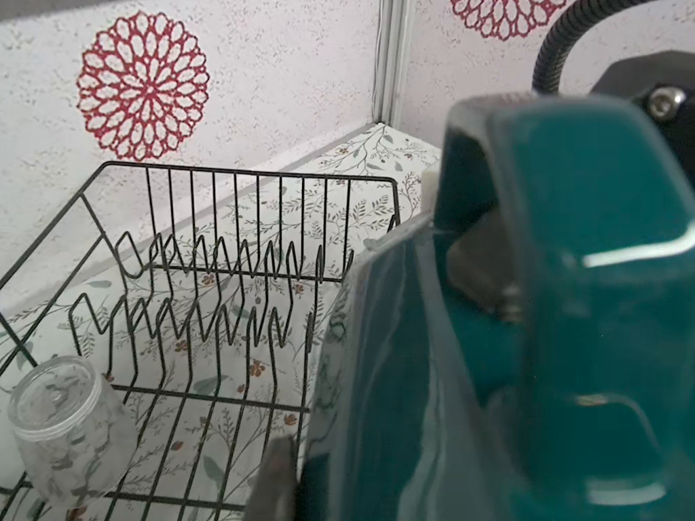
Question: How far is the surface at (79, 69) from me, looking through this camera, in centimetres? A rough figure will do.
Answer: 43 centimetres

Question: Estimate depth: the surface at (222, 43). I need it in centimetres. A rough figure will do.
Answer: 54 centimetres

Question: The surface at (147, 12) to the surface at (273, 82), how far, in centimetres? A rough figure will do.
Answer: 21 centimetres

